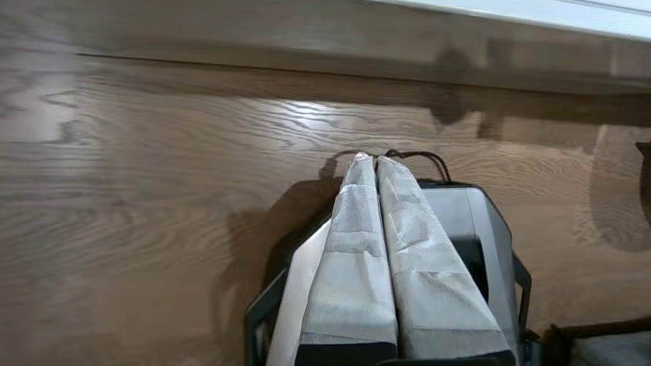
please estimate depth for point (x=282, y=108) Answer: 83.9 cm.
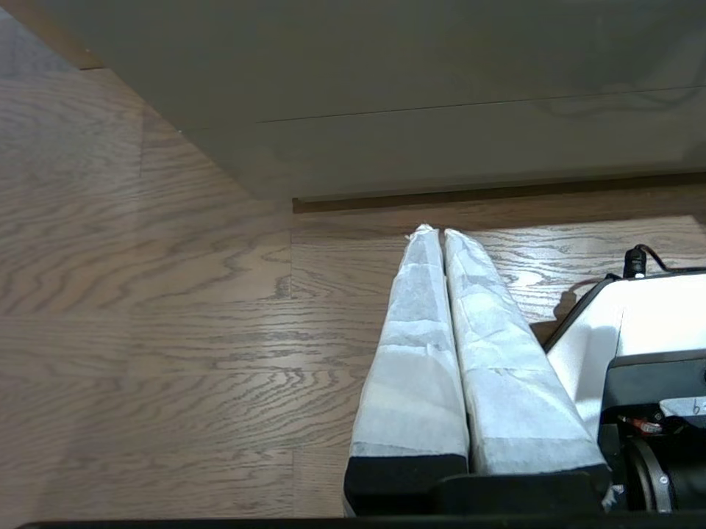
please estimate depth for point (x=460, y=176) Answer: 77.0 cm.
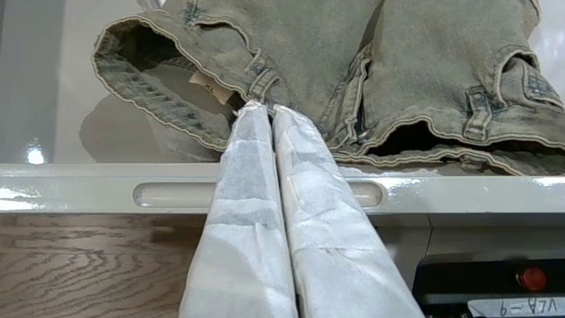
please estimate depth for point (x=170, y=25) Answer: 31.8 cm.
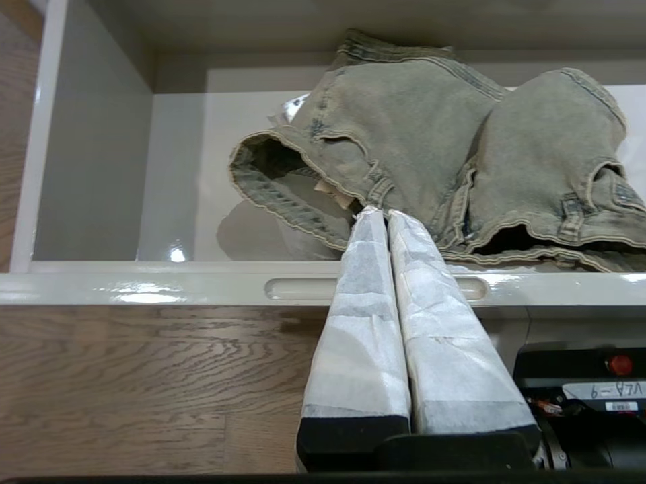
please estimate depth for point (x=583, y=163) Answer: 31.8 cm.
